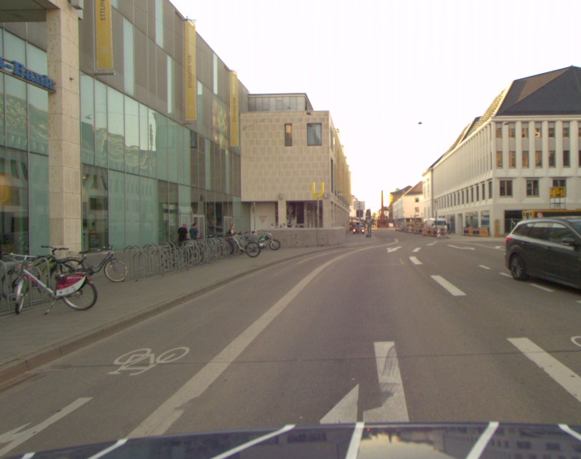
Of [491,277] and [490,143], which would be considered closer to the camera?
[491,277]

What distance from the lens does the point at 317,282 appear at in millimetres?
11163

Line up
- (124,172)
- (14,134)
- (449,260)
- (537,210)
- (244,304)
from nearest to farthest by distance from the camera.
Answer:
(244,304) → (449,260) → (14,134) → (124,172) → (537,210)

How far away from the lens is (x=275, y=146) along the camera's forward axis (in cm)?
4451

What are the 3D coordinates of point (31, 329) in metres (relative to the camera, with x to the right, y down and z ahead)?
(-4.07, 1.62, 7.32)

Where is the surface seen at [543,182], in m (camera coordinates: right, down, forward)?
(27.77, -5.12, 38.94)

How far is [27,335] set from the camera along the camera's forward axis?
22.7ft

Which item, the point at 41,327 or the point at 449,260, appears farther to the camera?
the point at 449,260

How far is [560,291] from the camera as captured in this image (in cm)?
686

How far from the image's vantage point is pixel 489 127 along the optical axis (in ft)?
135

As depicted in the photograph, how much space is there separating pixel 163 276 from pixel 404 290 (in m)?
7.91

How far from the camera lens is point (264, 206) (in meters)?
48.3

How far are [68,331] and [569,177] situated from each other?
154ft

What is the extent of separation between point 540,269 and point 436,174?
72973mm

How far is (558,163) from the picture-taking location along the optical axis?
127ft

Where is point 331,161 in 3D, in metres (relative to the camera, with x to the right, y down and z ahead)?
(4.97, -7.57, 43.82)

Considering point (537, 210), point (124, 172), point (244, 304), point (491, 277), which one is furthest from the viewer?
point (537, 210)

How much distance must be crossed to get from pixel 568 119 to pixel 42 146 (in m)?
45.5

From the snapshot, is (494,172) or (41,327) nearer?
(41,327)

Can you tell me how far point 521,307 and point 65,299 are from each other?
7997 millimetres

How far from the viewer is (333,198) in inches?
1786

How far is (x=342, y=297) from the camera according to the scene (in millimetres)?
8709

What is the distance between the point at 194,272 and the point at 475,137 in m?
44.7
